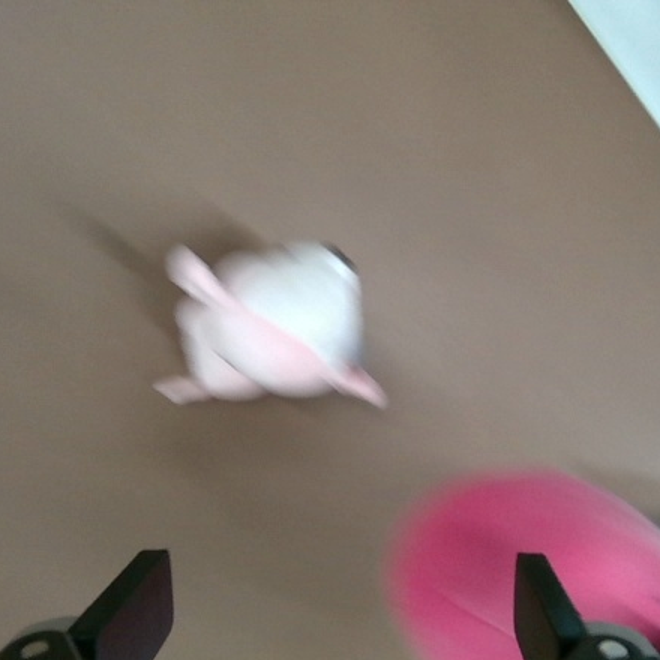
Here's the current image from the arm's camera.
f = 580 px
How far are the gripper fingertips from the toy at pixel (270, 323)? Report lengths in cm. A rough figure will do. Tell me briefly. The fingertips are 25 centimetres from the toy at pixel (270, 323).
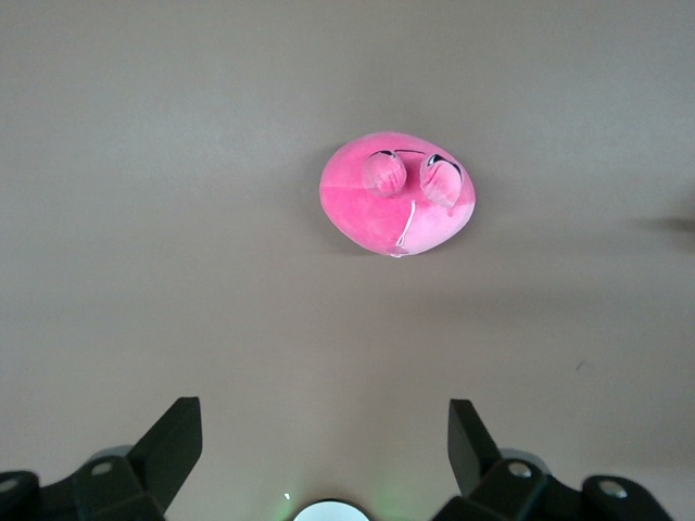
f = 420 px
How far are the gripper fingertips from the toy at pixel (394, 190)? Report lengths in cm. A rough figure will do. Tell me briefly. The fingertips are 31 centimetres from the toy at pixel (394, 190).
